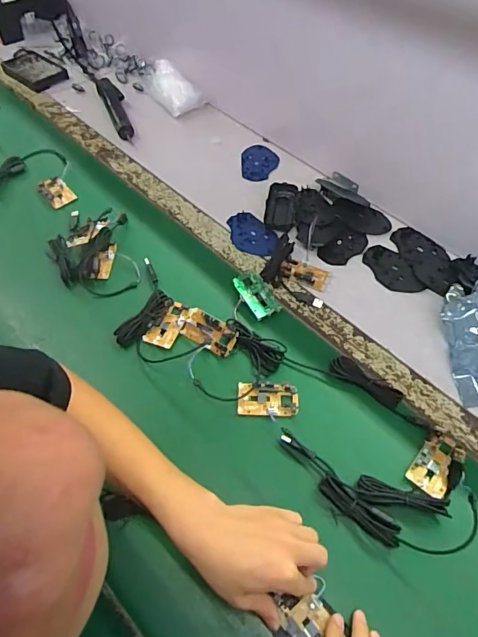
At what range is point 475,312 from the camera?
0.617 m

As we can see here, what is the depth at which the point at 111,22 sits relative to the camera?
3.753 feet

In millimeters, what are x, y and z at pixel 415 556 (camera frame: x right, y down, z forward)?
(191, 258, 481)

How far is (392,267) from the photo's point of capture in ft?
2.380

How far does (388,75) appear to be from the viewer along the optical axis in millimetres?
712

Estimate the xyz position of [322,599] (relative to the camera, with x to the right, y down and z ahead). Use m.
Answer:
(0.087, 0.291, 0.460)

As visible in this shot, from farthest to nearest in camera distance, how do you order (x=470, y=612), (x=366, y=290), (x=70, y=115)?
(x=70, y=115)
(x=366, y=290)
(x=470, y=612)

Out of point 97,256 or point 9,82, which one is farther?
point 9,82

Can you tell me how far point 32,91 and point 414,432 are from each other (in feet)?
3.704

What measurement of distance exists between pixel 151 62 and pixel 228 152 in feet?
1.133

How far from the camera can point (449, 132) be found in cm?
68.6

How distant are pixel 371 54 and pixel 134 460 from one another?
697 mm

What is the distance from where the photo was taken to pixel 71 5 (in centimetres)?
124.0

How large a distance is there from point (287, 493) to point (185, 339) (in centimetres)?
25.4

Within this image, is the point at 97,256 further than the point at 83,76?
No

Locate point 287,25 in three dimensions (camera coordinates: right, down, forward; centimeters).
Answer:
(8.5, -50.8, 77.0)

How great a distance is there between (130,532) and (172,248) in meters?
0.441

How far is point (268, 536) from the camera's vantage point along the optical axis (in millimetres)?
415

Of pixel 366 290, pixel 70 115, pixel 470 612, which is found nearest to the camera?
pixel 470 612

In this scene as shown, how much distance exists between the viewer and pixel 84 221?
78.9cm

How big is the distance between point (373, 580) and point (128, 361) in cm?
40.6

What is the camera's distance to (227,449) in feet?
1.863

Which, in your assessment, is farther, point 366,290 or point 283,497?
point 366,290
